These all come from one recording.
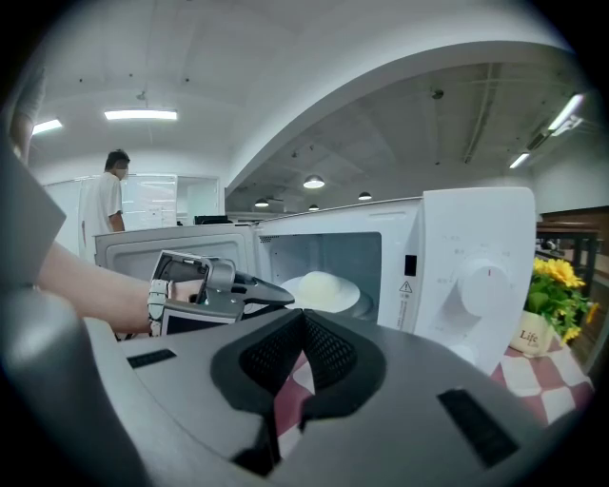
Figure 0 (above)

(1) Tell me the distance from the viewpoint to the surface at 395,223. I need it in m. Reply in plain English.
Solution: 0.14 metres.
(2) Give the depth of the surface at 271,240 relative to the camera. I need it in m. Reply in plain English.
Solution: 0.37 metres from the camera.
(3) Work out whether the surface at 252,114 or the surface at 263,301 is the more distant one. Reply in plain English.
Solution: The surface at 252,114 is deeper.
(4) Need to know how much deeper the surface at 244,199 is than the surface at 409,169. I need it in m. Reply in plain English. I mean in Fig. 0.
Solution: 1.21 metres more distance.
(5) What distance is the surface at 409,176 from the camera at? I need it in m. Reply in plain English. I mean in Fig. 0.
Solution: I'd say 3.82 metres.
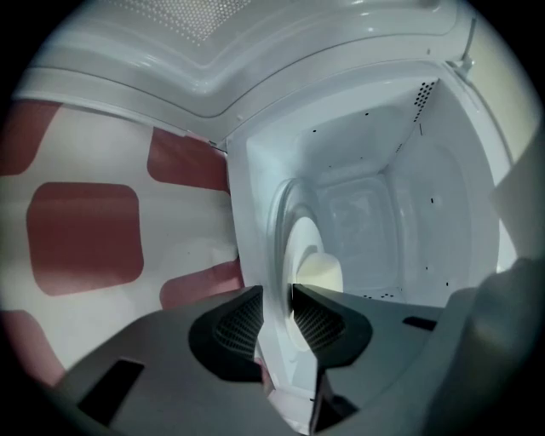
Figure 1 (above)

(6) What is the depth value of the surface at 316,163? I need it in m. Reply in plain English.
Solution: The depth is 0.21 metres.
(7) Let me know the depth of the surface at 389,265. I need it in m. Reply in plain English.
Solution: That's 0.24 metres.
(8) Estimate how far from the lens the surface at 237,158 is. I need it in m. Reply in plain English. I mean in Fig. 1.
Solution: The surface at 237,158 sits about 0.11 metres away.
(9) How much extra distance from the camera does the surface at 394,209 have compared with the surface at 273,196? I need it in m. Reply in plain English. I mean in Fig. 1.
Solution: 0.10 metres more distance.
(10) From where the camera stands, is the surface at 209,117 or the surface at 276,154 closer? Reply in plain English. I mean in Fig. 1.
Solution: Pretty sure it's the surface at 209,117.
